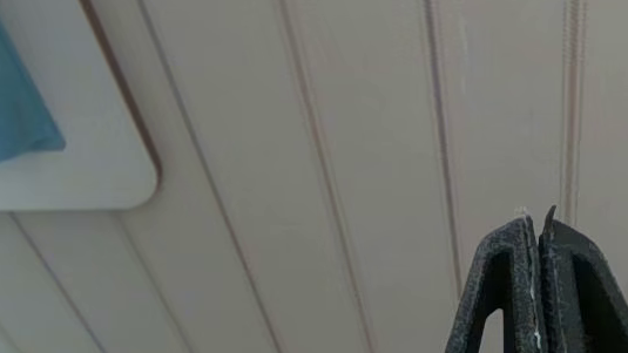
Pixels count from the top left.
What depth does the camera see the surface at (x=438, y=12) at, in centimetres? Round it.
61
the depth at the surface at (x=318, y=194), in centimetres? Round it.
75
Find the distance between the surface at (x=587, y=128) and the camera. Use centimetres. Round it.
65
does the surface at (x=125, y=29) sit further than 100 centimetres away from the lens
No.
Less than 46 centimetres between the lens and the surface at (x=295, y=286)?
No.
